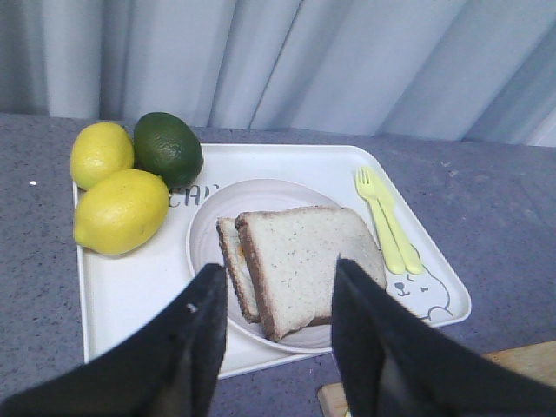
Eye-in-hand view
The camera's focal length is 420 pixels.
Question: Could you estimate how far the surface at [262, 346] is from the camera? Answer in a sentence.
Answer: The distance between the lens and the surface at [262, 346] is 14.3 inches.

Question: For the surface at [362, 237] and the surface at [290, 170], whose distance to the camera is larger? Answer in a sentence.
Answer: Ranking the surface at [362, 237] and the surface at [290, 170] by depth, the farther comes out as the surface at [290, 170].

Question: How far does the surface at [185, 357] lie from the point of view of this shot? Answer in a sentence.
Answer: The scene depth at the surface at [185, 357] is 2.9 inches.

